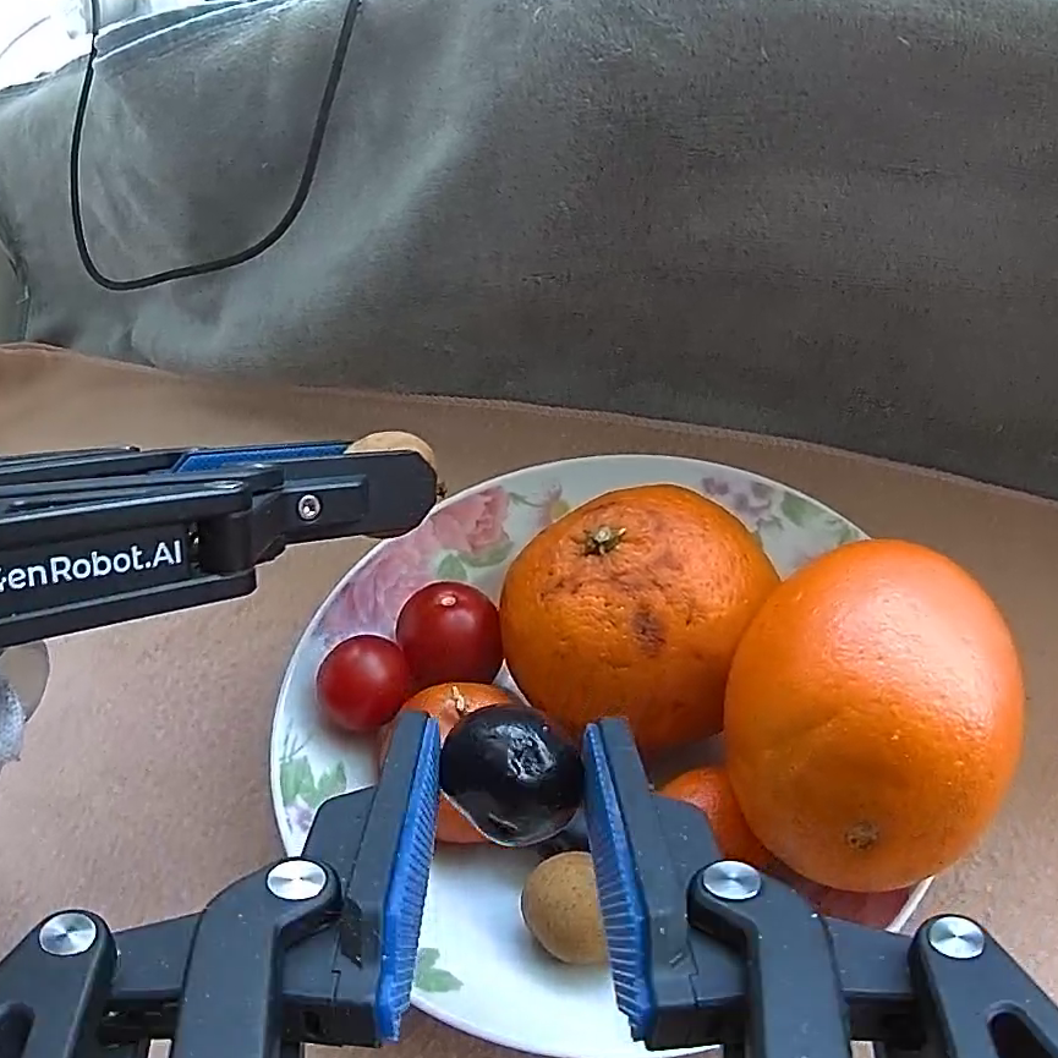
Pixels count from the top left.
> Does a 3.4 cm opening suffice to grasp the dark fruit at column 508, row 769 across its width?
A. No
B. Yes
B.
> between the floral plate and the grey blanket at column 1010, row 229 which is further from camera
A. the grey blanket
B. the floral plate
A.
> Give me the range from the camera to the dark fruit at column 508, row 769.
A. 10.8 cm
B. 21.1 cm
A.
